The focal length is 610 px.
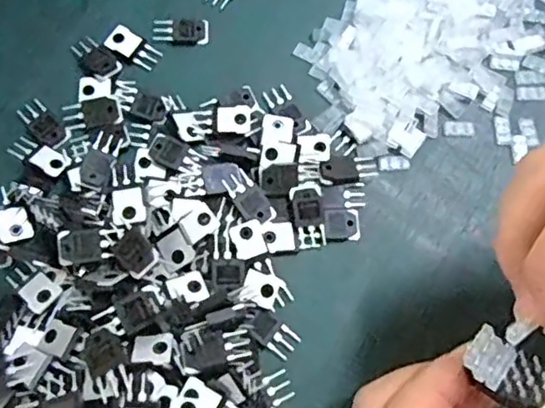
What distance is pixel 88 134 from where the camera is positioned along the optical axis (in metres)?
0.314

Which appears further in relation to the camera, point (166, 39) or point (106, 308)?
point (166, 39)

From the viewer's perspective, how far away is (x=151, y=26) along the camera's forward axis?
0.339 m

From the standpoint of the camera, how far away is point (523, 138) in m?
0.331

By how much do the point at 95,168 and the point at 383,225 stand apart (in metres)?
0.149

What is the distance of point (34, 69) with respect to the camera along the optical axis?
1.082ft

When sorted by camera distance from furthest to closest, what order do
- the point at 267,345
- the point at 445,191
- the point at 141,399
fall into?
the point at 445,191, the point at 267,345, the point at 141,399

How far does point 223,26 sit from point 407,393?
8.81 inches

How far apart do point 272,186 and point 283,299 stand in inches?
2.22

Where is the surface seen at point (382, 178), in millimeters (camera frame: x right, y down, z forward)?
(58, -13, 322)

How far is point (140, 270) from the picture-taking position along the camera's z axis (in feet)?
0.891

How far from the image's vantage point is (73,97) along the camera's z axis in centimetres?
32.1

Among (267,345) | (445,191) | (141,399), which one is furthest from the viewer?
(445,191)

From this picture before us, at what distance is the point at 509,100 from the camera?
34.0 cm

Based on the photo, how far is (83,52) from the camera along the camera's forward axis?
33.1 cm

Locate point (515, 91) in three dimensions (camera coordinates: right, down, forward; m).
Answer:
(0.136, -0.063, 0.343)

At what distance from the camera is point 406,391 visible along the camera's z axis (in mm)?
229

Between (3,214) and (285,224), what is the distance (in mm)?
141

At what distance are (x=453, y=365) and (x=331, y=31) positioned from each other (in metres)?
0.195

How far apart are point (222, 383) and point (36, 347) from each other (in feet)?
0.273

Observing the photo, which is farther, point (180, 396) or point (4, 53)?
point (4, 53)

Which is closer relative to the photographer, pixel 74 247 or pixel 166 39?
pixel 74 247

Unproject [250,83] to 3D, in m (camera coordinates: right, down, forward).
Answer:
(-0.012, -0.068, 0.335)
